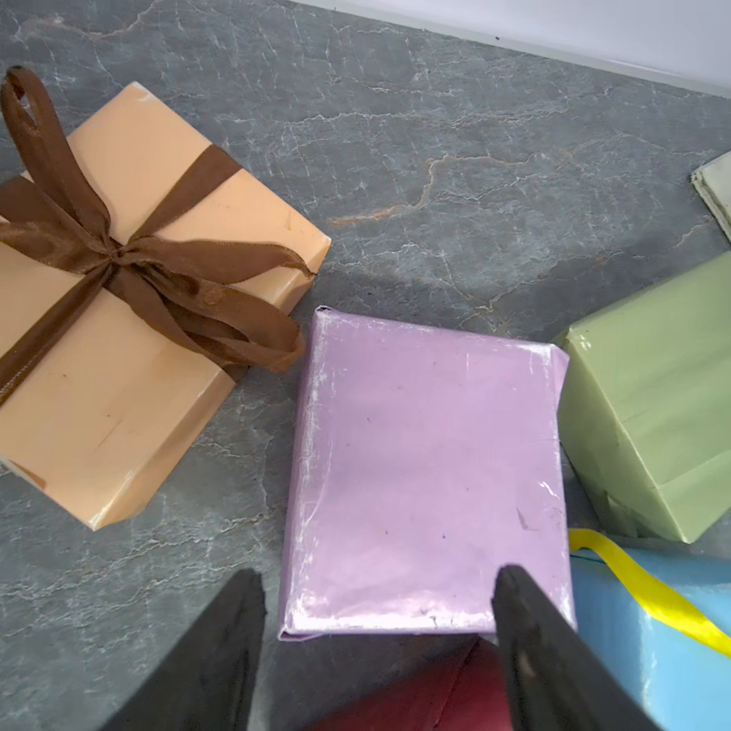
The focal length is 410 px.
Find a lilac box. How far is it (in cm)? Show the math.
Pixel: (420, 467)
Opposite edges: (291, 474), (561, 466)
Span in pixels = sqrt((561 - 291)**2 + (474 - 466)**2) = 270 px
Actual span ~ 12.9 cm
Distance from the camera = focal length * actual span / span in pixels = 410 * 12.9 / 270 = 19.6 cm
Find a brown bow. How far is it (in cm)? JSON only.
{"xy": [115, 253], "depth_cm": 18.6}
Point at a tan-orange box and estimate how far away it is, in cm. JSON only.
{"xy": [93, 381], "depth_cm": 18.0}
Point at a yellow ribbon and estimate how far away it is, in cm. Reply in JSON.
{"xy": [678, 608], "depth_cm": 19.6}
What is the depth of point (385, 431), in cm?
18.9
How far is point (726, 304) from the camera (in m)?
0.287
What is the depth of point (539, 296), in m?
0.331
